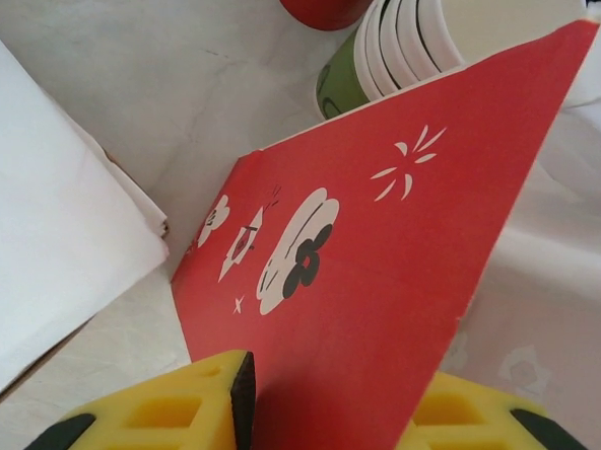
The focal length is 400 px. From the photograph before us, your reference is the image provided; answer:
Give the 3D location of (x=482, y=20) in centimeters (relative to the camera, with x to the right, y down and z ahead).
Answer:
(8.5, -9.5, 18.3)

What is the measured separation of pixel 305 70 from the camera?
0.324m

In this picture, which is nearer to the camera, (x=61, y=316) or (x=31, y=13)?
(x=61, y=316)

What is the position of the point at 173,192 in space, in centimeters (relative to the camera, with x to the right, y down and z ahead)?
(-9.4, -2.4, 29.3)

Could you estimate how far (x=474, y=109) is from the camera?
0.075 metres

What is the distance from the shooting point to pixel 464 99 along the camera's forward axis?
79 millimetres

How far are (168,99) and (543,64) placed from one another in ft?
0.885

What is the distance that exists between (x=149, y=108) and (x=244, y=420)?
25.9 cm

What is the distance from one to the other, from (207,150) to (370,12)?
0.149m

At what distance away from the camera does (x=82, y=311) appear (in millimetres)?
222

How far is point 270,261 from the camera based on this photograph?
0.133 metres

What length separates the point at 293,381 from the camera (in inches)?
3.39

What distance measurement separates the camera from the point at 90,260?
221mm

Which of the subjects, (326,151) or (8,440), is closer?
(326,151)

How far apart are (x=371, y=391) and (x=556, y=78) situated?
5.7 centimetres

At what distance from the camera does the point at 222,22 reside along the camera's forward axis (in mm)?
299

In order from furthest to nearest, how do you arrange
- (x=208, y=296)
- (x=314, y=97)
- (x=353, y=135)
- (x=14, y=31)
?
(x=314, y=97)
(x=14, y=31)
(x=208, y=296)
(x=353, y=135)

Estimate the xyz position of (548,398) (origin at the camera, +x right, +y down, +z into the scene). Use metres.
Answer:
(0.139, 0.098, 0.223)

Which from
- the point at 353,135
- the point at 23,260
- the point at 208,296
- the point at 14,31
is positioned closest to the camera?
the point at 353,135

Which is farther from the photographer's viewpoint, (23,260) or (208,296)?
(23,260)

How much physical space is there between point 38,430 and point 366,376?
303mm

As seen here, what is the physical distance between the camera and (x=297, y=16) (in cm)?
31.5

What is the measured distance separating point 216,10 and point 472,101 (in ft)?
0.911
